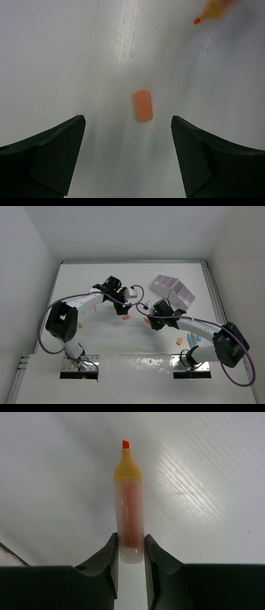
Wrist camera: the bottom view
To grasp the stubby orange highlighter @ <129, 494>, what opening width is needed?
2.2 centimeters
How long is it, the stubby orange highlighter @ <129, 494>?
9.9 centimeters
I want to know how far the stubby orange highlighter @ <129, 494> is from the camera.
11.8 centimeters
